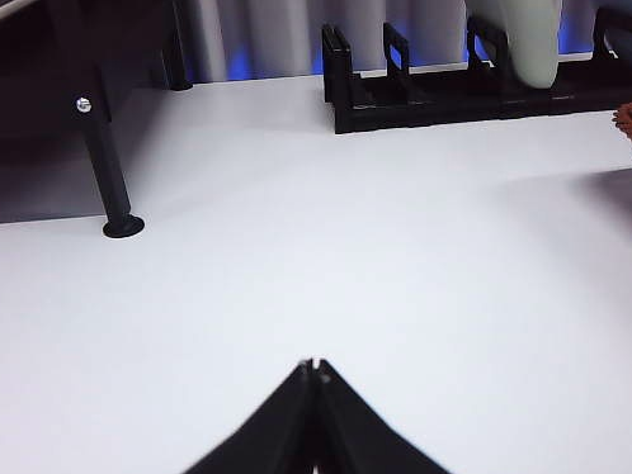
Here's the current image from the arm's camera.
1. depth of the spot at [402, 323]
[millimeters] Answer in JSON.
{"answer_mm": 312}
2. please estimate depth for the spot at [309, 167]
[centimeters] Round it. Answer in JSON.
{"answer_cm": 50}
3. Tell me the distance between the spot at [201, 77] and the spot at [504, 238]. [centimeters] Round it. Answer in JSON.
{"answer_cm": 51}
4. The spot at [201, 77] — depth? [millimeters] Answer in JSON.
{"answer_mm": 764}
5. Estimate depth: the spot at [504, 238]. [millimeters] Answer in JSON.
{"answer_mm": 384}
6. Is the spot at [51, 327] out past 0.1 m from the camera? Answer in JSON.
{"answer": true}
